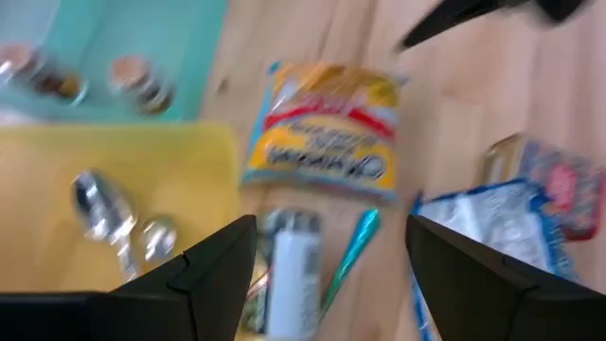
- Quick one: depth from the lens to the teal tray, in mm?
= 312
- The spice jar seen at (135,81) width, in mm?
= 30
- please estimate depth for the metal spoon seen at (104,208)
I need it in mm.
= 255
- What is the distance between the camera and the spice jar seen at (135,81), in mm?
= 237
